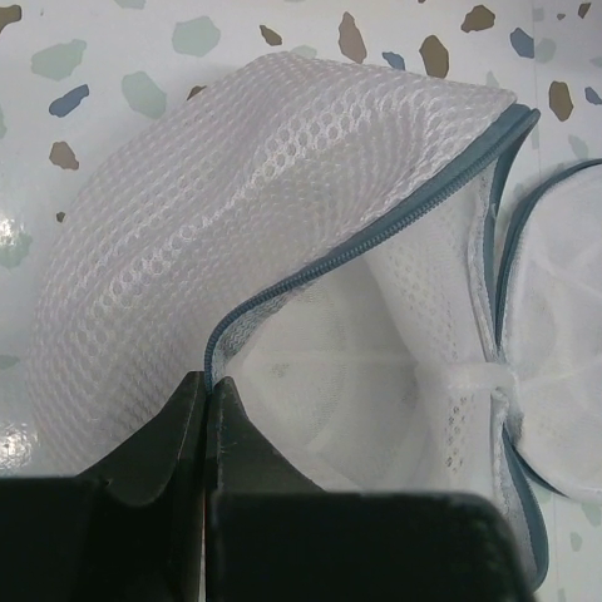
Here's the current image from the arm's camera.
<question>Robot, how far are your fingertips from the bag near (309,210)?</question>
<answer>about 61 millimetres</answer>
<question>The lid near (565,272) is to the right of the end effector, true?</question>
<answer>yes</answer>
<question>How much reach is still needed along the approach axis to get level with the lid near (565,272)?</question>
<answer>about 82 millimetres</answer>
